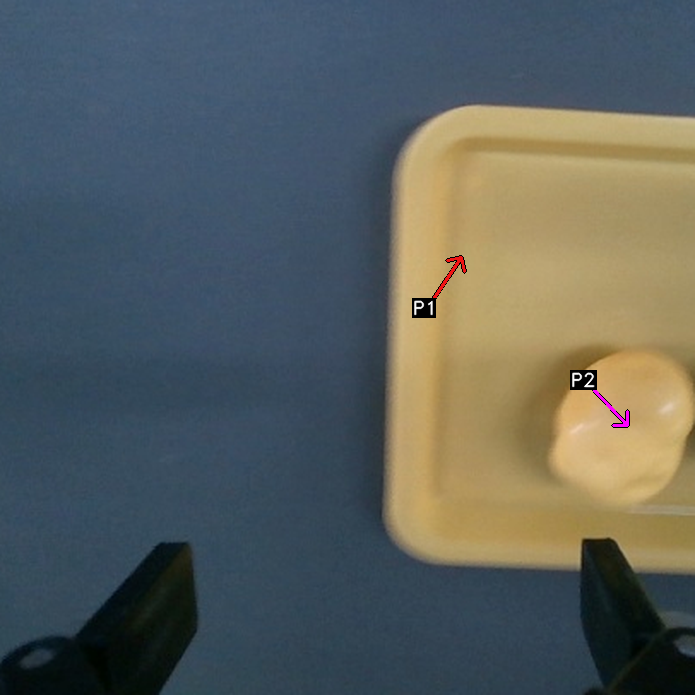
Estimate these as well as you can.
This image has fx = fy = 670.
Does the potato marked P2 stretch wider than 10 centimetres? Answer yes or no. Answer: No
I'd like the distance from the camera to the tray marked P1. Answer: 36 centimetres
